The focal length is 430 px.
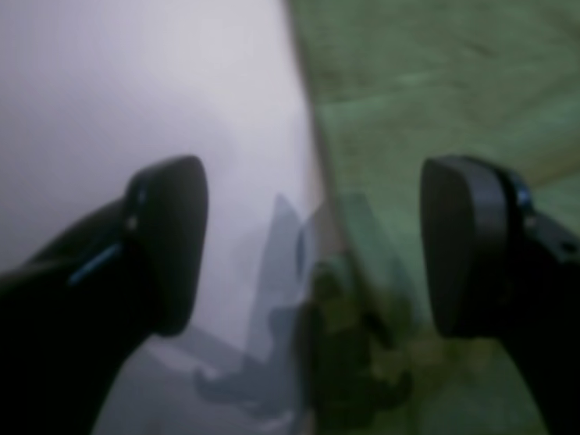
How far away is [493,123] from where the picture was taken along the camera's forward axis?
0.513ft

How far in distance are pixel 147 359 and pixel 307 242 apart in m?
0.088

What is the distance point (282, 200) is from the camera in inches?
6.69

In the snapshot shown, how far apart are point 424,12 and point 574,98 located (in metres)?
0.066

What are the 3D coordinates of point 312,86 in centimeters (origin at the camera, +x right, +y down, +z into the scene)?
(0.9, -5.1, 16.3)

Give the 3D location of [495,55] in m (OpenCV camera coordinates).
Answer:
(0.078, -0.062, 0.154)

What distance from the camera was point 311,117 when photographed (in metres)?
0.164

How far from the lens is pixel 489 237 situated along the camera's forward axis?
7.3 centimetres

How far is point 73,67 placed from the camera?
0.567 feet

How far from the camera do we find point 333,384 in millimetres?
173

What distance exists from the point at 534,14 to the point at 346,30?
0.071 m

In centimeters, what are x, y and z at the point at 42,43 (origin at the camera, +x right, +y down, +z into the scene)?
(-9.7, -6.9, 17.3)

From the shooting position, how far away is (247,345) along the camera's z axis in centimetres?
18.1

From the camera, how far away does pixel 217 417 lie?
0.618 ft

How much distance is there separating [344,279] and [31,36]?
0.157 metres

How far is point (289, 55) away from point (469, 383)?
0.143m

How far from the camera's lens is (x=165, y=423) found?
193mm

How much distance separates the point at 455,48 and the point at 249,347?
145 mm
